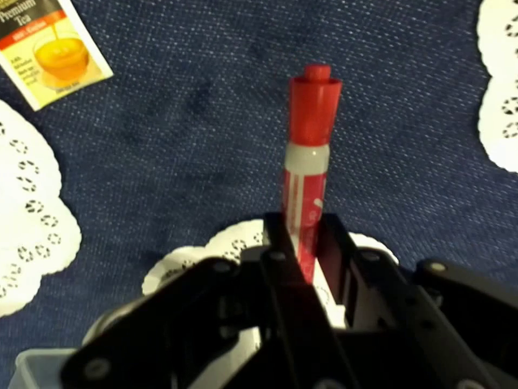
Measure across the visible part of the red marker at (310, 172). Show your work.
Actual span: about 1.6 cm
Edge pixels: (284, 169), (325, 175)
Span in the image = sqrt((325 - 284)^2 + (175 - 169)^2) = 41 px
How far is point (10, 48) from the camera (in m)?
0.22
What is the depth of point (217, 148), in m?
0.25
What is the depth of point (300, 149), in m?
0.14
